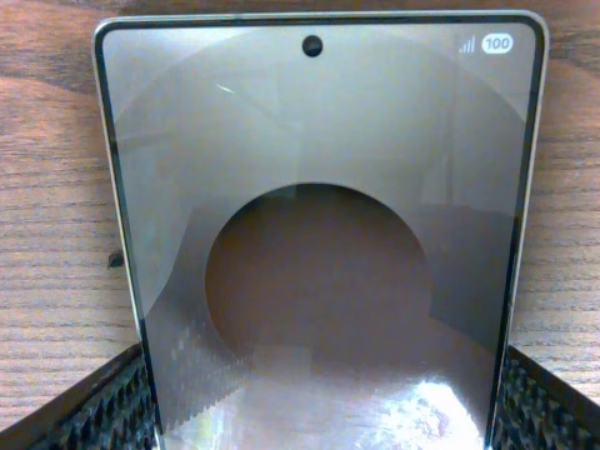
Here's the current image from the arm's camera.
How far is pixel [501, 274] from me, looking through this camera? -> Around 8.2cm.
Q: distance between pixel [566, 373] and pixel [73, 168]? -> Close to 12.1cm.
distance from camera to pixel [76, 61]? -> About 8.2cm from the camera.
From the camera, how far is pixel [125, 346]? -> Somewhere near 10.0cm.
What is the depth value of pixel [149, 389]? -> Around 9.8cm.
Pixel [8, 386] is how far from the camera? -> Pixel [8, 386] sits about 10.6cm away.
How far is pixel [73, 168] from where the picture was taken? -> 8.8cm, roughly.
